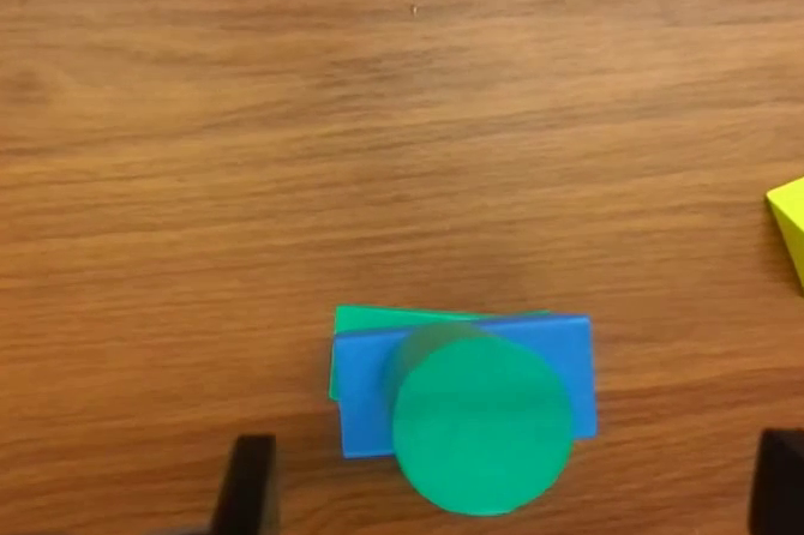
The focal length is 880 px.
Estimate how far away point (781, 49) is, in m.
0.31
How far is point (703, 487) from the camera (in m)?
0.32
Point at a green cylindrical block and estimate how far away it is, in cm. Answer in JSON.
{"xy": [475, 389], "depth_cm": 14.2}
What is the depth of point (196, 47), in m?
0.31
